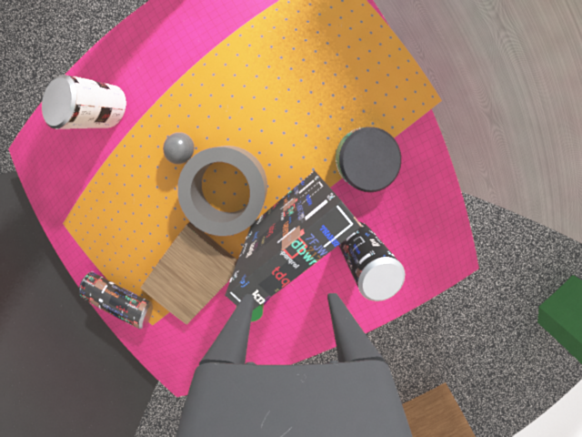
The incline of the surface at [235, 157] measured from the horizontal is 1 degree.
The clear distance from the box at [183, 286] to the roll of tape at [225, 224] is 0.021m.
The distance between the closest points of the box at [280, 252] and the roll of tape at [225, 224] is 0.007m.
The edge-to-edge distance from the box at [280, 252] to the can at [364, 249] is 0.064m.
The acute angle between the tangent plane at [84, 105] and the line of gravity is 0 degrees.
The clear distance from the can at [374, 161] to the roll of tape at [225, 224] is 0.096m.
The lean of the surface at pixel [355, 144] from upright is 90 degrees.
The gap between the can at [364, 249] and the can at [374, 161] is 0.048m.
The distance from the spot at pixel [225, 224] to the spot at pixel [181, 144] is 0.116m.
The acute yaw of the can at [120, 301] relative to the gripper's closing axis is 24 degrees.
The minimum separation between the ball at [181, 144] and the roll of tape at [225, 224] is 0.006m.
